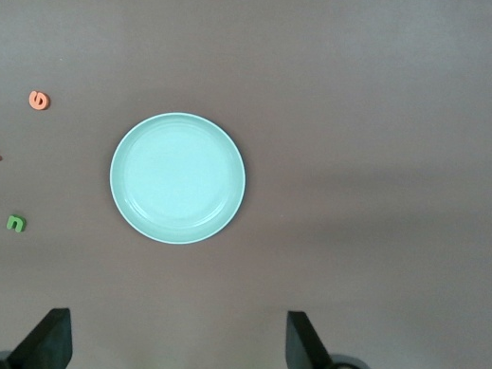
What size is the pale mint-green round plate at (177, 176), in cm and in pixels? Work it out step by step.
Real size ≈ 19.8 cm
Opposite edges: (110, 178), (245, 178)
Size in the image = 245 - 110 = 135 px
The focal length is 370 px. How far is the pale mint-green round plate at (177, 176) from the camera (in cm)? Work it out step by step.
Distance = focal length × real size / size in the image = 370 × 19.8 / 135 = 54.3 cm
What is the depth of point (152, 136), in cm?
54.3
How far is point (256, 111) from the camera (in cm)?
53.7
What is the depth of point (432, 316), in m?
0.613
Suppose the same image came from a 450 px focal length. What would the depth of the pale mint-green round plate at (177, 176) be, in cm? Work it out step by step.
Distance = focal length × real size / size in the image = 450 × 19.8 / 135 = 66.0 cm
